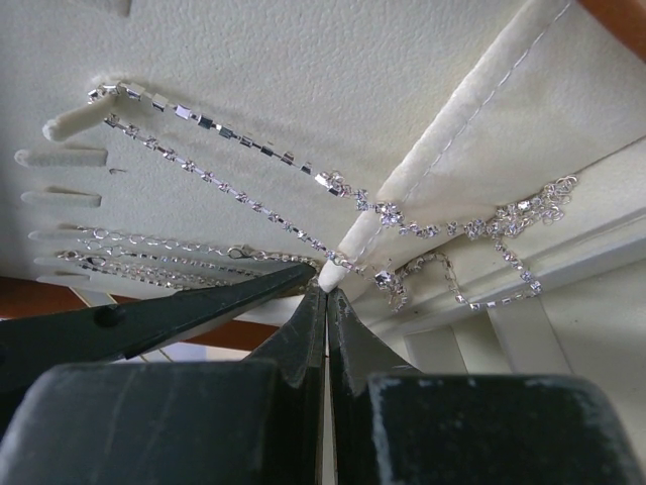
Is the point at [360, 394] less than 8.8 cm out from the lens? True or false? true
